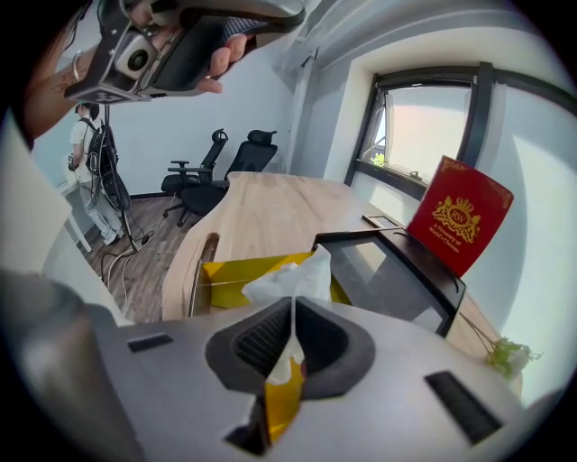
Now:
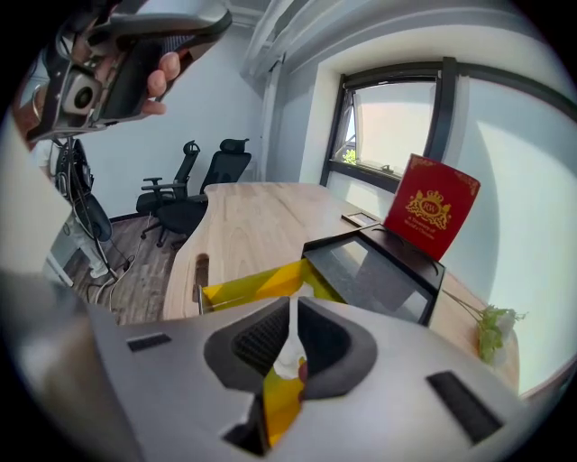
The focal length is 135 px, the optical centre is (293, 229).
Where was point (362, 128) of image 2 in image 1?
[393, 130]
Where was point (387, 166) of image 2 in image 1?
[415, 172]
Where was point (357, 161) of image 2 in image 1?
[385, 165]
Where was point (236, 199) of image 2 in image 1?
[256, 187]
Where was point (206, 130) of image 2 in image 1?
[236, 119]
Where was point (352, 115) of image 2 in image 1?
[383, 117]
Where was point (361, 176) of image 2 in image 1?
[387, 179]
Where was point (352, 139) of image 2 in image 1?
[382, 141]
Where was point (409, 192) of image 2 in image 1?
[438, 197]
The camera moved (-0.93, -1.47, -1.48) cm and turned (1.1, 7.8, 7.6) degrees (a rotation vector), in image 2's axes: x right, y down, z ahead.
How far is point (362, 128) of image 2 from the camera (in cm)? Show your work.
In image 1: (393, 130)
Lens distortion: too large to triangulate
Estimated depth ≈ 101.2 cm
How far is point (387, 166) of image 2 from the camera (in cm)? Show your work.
In image 1: (415, 172)
Lens distortion: too large to triangulate
Estimated depth ≈ 92.7 cm
